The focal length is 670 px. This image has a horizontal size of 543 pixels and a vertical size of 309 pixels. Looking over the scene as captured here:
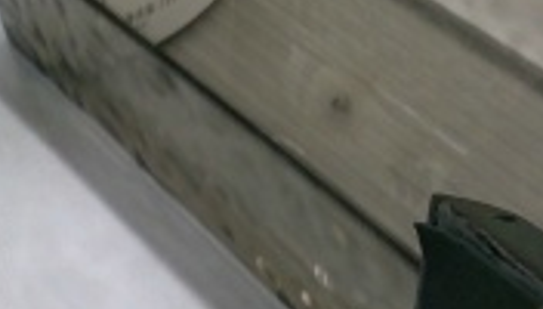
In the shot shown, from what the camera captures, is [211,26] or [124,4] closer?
[124,4]

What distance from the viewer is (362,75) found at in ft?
0.932

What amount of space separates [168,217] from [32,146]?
0.063 metres

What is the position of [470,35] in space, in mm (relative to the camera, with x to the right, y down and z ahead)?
(80, -48, 300)

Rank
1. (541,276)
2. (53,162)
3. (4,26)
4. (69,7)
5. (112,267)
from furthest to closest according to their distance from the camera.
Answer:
(4,26)
(53,162)
(112,267)
(69,7)
(541,276)

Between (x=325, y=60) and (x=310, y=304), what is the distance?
4.63 inches

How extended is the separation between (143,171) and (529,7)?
0.161m

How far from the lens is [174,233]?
237mm

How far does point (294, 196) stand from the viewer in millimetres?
171

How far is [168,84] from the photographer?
0.186 m

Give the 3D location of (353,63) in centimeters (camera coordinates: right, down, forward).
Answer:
(3.2, -3.7, 28.8)

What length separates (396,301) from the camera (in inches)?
6.46

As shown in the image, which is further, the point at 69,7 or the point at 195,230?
the point at 195,230

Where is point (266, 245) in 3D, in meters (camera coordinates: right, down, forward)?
(-0.002, 0.027, 0.202)

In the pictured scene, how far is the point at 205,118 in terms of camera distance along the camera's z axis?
18.2 centimetres

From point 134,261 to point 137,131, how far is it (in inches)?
1.79

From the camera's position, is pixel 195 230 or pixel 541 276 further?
pixel 195 230

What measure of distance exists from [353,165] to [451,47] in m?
0.073

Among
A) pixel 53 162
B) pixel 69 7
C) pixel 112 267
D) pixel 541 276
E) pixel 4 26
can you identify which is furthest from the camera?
pixel 4 26

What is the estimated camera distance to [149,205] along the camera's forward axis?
0.242 m

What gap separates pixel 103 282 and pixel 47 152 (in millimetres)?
60

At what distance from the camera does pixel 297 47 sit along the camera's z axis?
0.290 metres

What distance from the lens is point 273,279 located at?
0.215 m
